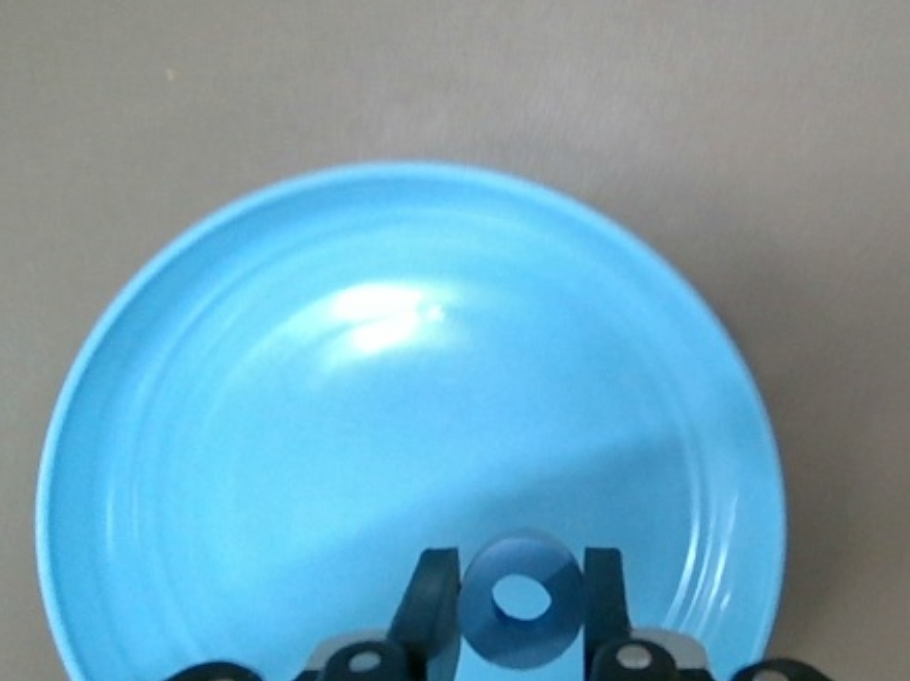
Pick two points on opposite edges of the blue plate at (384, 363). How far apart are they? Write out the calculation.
True size ≈ 18.8 cm
Edge pixels: (44, 450), (761, 407)
Size in the image = √((761 − 44)² + (450 − 407)²) = 718 px
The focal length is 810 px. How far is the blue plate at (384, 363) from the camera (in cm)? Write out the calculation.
Distance = focal length × true size ÷ size in the image = 810 × 18.8 ÷ 718 = 21.2 cm
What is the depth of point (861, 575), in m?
0.236
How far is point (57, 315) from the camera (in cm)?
23.0
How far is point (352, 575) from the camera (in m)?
0.230
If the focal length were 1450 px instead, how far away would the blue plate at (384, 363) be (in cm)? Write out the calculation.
Distance = focal length × true size ÷ size in the image = 1450 × 18.8 ÷ 718 = 38.0 cm
